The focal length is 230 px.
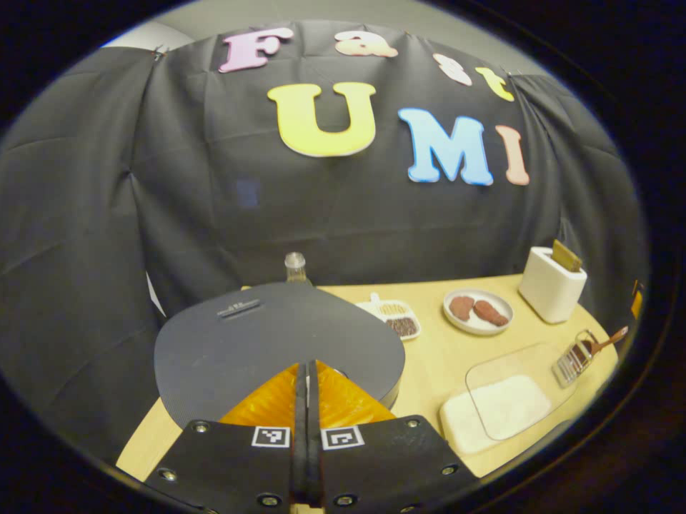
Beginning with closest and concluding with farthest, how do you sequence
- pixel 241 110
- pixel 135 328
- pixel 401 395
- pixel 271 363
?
pixel 271 363 → pixel 401 395 → pixel 135 328 → pixel 241 110

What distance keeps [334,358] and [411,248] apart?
0.69 m

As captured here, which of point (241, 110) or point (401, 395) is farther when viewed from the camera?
point (241, 110)

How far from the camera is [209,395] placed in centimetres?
11.5

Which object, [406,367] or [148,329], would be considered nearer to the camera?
[406,367]

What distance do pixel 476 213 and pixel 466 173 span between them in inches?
7.07

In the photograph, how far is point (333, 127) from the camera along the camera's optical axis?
0.63 metres

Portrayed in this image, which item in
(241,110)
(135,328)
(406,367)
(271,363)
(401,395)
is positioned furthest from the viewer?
(241,110)

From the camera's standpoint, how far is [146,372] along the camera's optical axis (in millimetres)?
441

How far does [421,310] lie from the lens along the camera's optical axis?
58.5cm

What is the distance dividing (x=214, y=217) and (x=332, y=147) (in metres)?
0.45

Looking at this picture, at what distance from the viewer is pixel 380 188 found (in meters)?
0.71

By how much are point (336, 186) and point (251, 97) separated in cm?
47.2

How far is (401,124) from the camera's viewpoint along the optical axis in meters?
0.64

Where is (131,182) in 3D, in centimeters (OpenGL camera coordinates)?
(-71.8, 31.4, -49.5)

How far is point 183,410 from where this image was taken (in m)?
0.10

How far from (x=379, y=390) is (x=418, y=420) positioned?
78 millimetres

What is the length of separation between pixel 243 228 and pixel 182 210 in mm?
229

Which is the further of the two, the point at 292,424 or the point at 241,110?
the point at 241,110

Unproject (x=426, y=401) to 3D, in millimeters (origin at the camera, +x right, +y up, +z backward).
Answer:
(154, -272, -294)

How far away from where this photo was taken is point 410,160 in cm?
68.7

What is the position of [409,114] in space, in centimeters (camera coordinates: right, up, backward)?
(25.2, 55.1, -61.8)

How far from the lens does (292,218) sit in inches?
27.27
